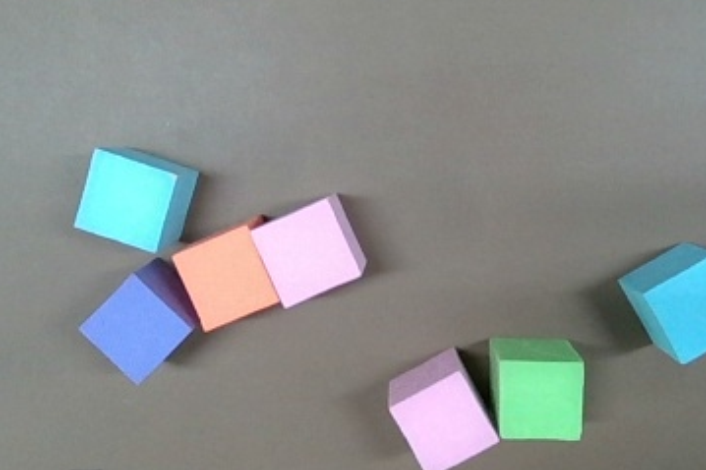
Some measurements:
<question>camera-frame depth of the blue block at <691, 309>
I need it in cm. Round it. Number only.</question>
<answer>54</answer>
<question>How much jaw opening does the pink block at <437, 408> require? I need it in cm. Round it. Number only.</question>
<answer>6</answer>
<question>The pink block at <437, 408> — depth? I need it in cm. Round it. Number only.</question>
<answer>55</answer>
